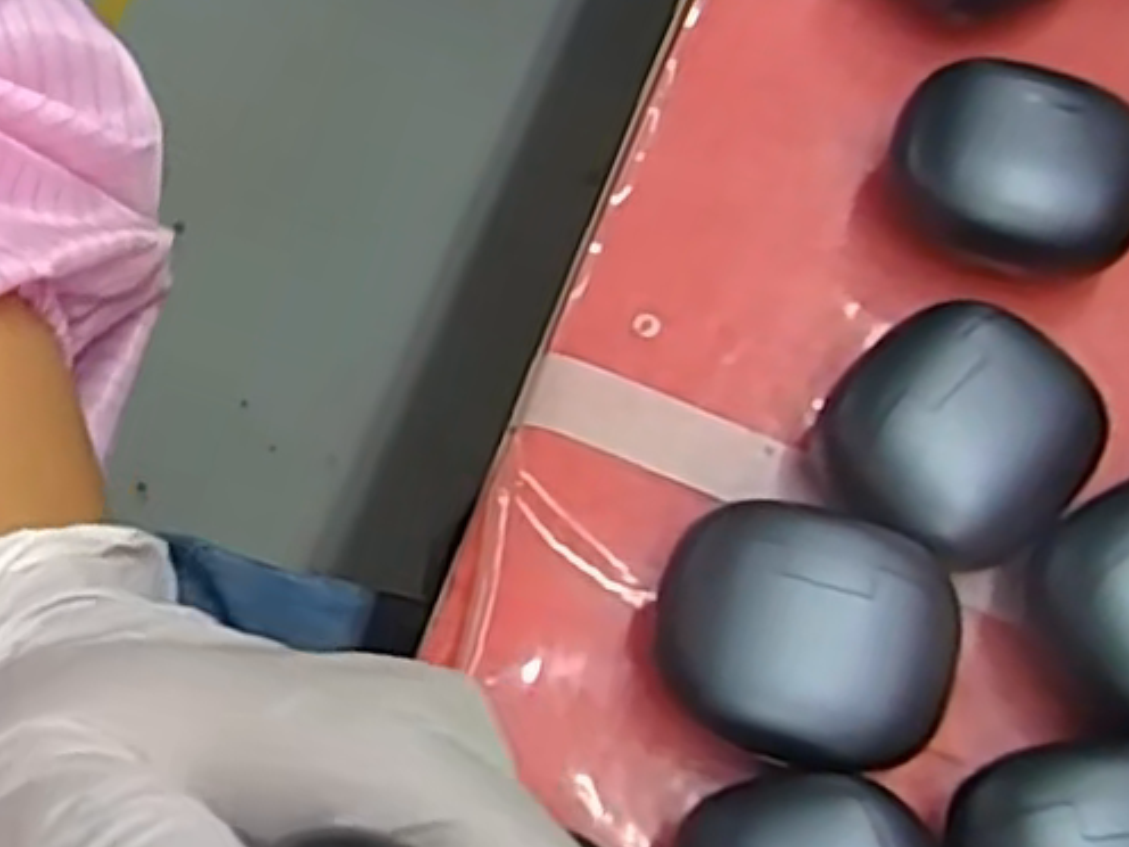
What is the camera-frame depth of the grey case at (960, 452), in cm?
29.7
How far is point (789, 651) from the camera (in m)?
0.263
